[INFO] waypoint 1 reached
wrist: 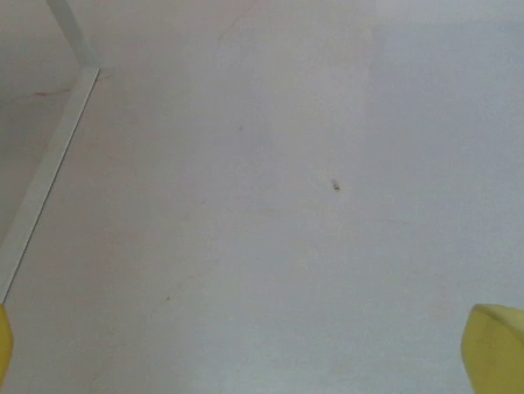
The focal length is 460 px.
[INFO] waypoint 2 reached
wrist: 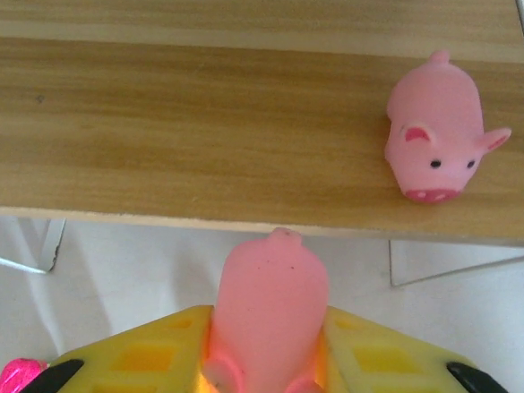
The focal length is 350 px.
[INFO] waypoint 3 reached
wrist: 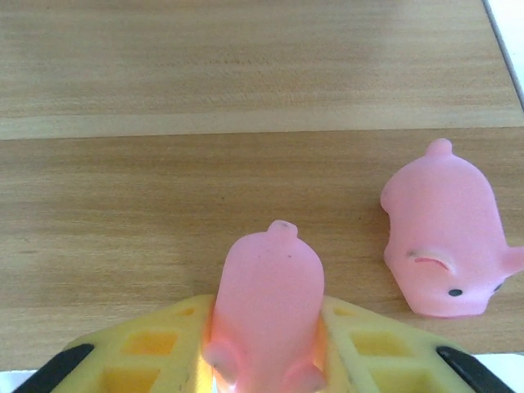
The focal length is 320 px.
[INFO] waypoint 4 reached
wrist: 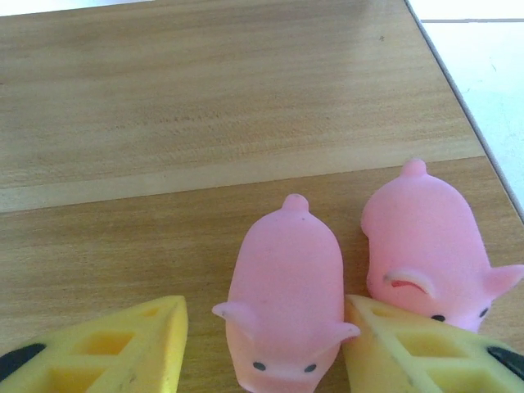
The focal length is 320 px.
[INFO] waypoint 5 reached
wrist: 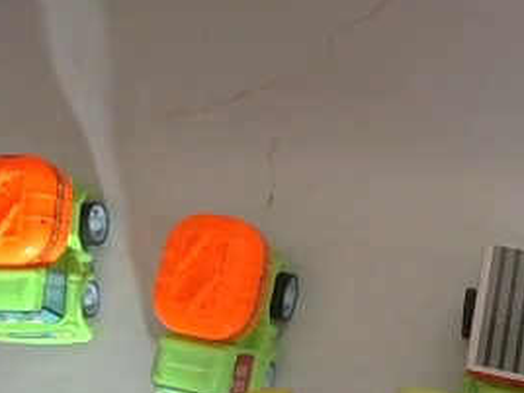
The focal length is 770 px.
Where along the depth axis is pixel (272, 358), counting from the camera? 203 mm
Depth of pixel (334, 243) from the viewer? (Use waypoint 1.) 191 mm
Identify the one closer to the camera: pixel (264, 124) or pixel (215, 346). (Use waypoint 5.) pixel (215, 346)
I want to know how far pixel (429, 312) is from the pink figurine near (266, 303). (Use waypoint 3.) 55 mm
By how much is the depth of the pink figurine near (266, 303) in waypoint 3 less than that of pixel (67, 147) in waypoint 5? 174 mm
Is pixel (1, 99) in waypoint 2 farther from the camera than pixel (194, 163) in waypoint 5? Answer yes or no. no
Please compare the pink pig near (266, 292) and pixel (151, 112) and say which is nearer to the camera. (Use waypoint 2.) the pink pig near (266, 292)
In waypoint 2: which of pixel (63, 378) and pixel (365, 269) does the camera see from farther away pixel (365, 269)
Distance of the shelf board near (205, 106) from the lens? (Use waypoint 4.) 135 mm
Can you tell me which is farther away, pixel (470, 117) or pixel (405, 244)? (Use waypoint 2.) pixel (405, 244)
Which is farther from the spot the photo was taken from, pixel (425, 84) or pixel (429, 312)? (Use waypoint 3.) pixel (425, 84)
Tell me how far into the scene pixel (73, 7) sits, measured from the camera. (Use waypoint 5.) 260 mm
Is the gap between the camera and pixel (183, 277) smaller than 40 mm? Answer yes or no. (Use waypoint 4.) no
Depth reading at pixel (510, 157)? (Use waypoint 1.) 207 mm
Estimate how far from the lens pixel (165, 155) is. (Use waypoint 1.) 227 mm
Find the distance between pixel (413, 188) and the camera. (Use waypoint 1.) 202 mm
